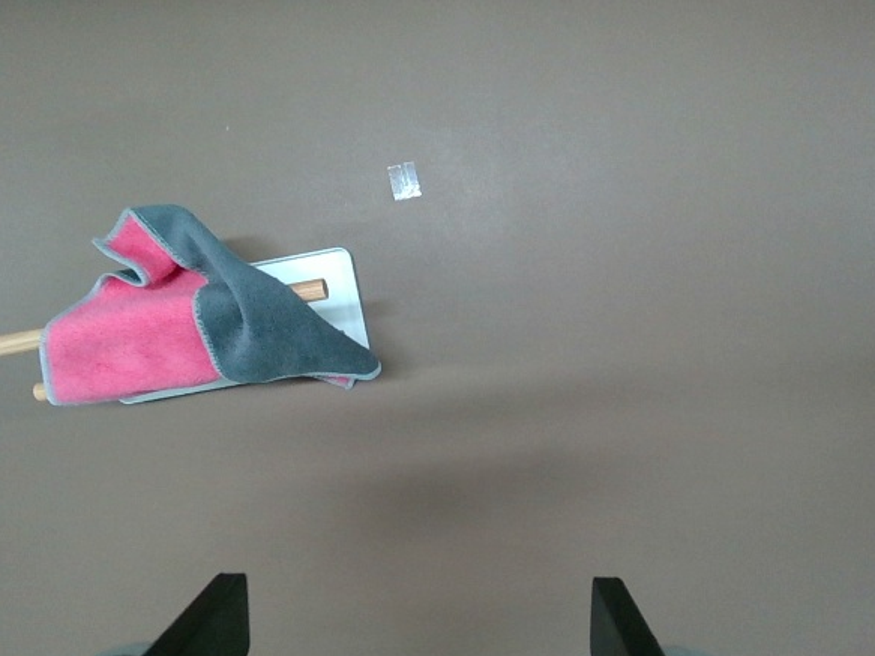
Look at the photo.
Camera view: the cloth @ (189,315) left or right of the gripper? Left, no doubt.
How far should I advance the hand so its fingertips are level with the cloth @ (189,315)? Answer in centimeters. About 23.5 cm, forward only.
